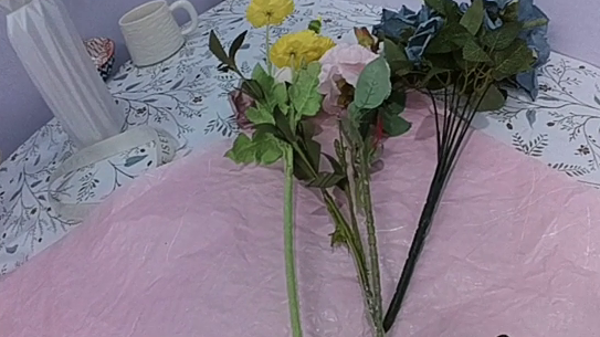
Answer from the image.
After flipping this image so top swaps with bottom, is the cream mug on the right or left?
left
To put a marker next to the cream mug on the side nearest the green leaf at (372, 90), should it go on the right or left of the cream mug in the photo?
right
Which way should the camera turn, right or left, for the vase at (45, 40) to leave the frame before whatever is at the centre of the current view does?
right
Suppose scene points in front of the lens get negative z values. Which object's z is the maximum of the two, the cream mug or the green leaf?
the green leaf
In a right-to-left scan of the image, is the vase met after or before the midpoint?
after
